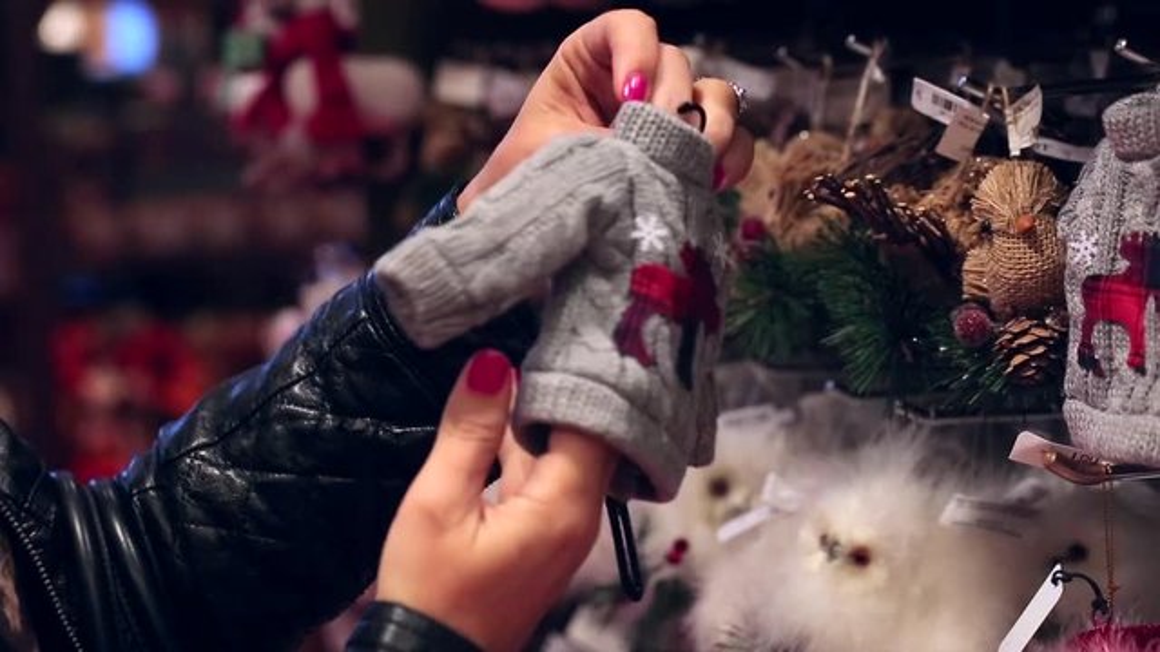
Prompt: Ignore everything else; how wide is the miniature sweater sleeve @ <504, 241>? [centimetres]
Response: 3.4 centimeters

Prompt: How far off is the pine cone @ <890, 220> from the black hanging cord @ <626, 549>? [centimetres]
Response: 19.5 centimeters

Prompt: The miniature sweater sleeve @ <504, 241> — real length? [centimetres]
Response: 8.9 centimeters

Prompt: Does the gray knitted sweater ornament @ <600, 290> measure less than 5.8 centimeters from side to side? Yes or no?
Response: no

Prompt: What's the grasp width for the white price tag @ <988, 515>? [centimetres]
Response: 1.2 centimeters

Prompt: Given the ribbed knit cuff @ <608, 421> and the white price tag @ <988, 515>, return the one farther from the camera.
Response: the white price tag

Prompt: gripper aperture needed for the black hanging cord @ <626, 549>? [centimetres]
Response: 0.7 centimeters

